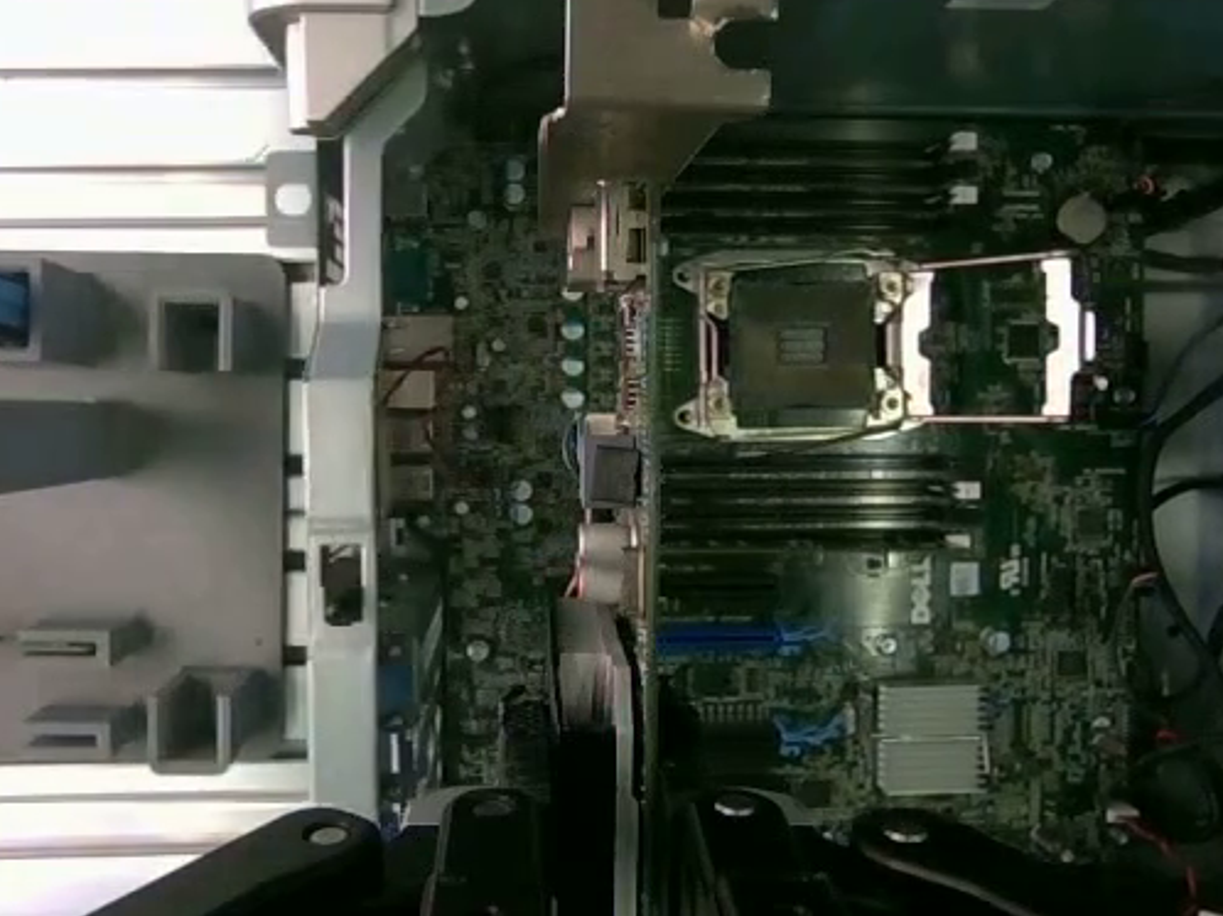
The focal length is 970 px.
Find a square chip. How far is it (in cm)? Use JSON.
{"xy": [806, 342], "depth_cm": 38.5}
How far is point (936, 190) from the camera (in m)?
0.382
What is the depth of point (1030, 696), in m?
0.395
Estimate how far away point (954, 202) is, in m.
0.373
